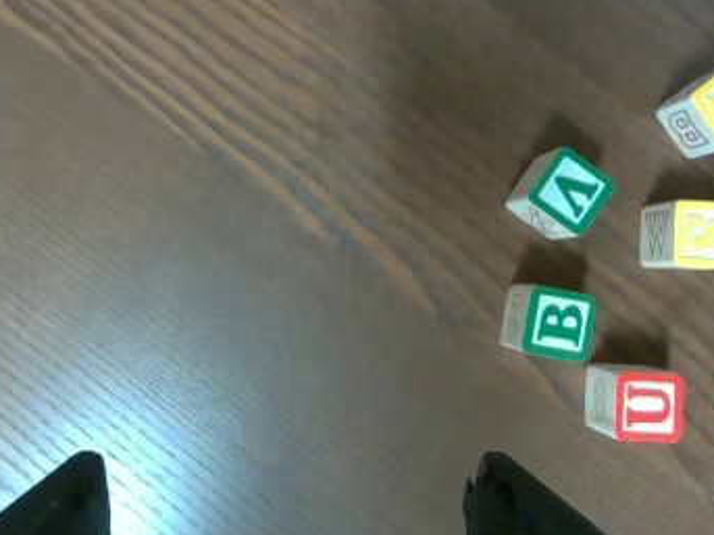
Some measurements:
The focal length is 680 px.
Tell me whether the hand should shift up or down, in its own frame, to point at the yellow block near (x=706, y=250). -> down
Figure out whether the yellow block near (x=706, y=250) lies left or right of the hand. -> right
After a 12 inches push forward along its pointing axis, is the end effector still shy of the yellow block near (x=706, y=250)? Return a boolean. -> false
